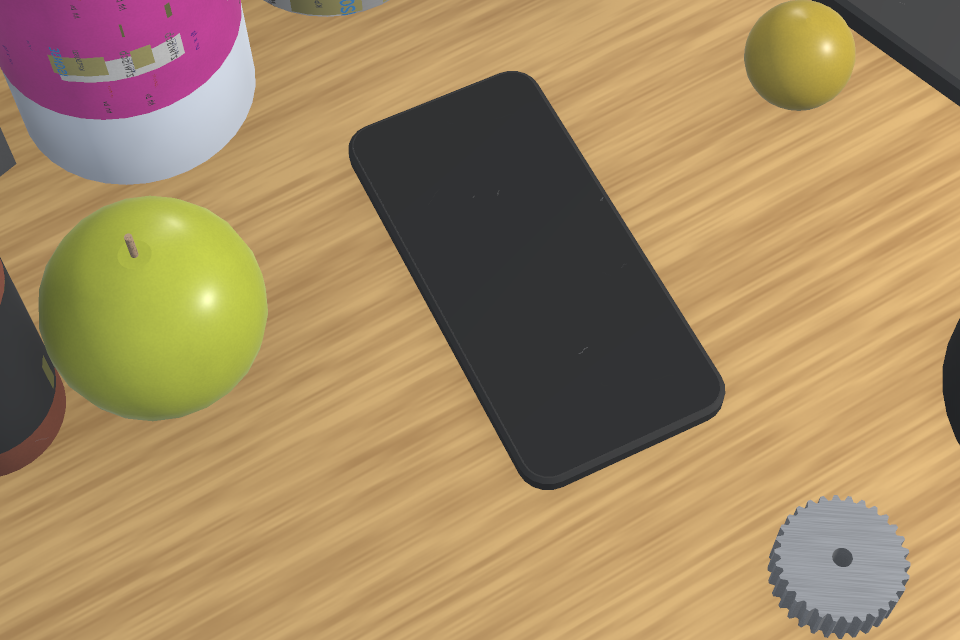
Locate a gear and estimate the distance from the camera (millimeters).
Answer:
(838, 566), 514 millimeters

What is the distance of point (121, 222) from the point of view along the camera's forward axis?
518mm

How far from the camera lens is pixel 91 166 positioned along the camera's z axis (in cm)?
59.6

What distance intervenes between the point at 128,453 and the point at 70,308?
6.4 cm

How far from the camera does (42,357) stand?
1.743 ft

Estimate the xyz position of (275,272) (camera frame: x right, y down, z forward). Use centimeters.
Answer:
(-7.2, -1.7, 58.5)

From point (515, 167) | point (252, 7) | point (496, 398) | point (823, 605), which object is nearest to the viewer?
point (823, 605)

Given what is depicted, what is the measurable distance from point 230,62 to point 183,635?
0.657ft

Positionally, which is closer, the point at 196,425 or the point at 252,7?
the point at 196,425

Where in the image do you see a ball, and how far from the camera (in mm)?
(799, 55), 585 mm

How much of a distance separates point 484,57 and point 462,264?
0.318 ft

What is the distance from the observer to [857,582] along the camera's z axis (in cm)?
51.1

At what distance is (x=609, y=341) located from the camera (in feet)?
1.841

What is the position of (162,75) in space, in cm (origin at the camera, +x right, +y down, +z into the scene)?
(-10.6, -8.2, 55.7)

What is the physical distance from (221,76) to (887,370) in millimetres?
251

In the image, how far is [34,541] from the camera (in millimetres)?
537

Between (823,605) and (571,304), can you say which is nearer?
(823,605)

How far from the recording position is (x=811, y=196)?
598 mm

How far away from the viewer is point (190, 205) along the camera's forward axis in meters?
0.532
